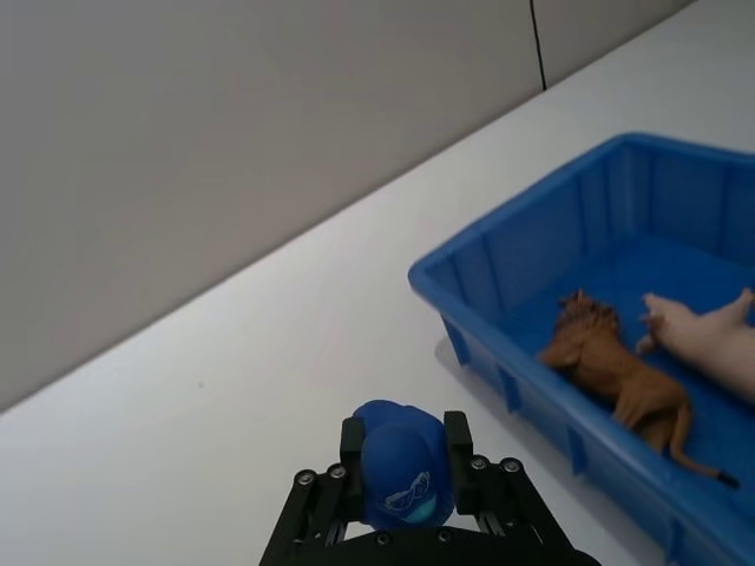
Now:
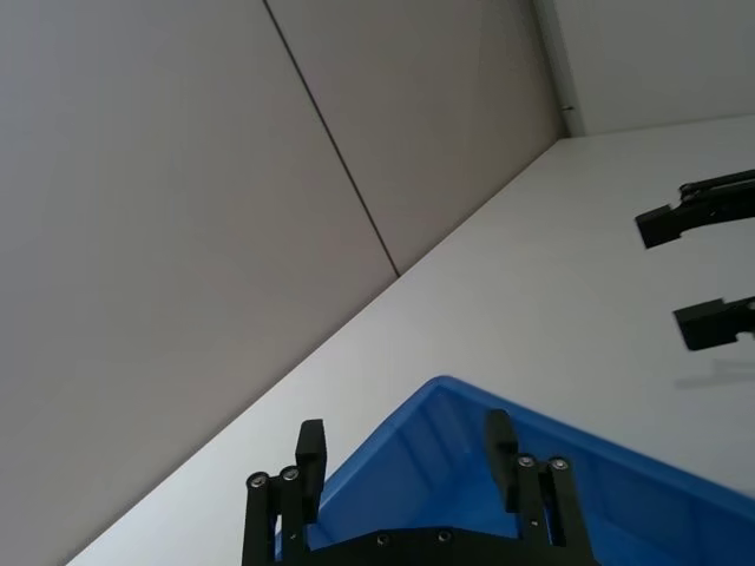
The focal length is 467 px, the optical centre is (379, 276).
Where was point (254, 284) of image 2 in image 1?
[403, 59]
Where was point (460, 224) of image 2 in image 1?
[625, 46]
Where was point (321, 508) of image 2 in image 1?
[492, 225]
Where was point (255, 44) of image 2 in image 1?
out of view
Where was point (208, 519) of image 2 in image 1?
[341, 265]
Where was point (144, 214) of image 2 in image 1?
out of view
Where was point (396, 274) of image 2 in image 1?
[544, 86]
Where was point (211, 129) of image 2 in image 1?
out of view
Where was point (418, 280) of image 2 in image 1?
[570, 93]
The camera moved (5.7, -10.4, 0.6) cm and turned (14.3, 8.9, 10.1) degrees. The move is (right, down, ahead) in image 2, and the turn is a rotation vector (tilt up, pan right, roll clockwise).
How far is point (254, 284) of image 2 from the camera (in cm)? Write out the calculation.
Same point in image 1: (403, 59)
Lens distortion: small
Corrected for the turn = (403, 59) rotated by (-14.3, -8.9, -10.1) degrees = (305, 192)
Disparity in y = 192 - 284 = -92 px
Pixels from centre = 192 - 276 = -84 px
Depth = (focal length · move down - pixels from centre · move ahead) / disparity = (467 · (-10.4) - (-84) · 0.6) / (-92) = (-4856.8 - (-50.4)) / (-92) = -4806.4 / (-92) = 52.2 cm
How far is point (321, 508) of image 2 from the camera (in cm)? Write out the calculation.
Same point in image 1: (492, 225)
Lens distortion: small
Corrected for the turn = (492, 225) rotated by (-14.3, -8.9, -10.1) degrees = (417, 329)
Disparity in y = 329 - 508 = -179 px
Pixels from centre = 329 - 276 = 53 px
Depth = (focal length · move down - pixels from centre · move ahead) / disparity = (467 · (-10.4) - 53 · 0.6) / (-179) = (-4856.8 - 31.8) / (-179) = -4888.6 / (-179) = 27.3 cm
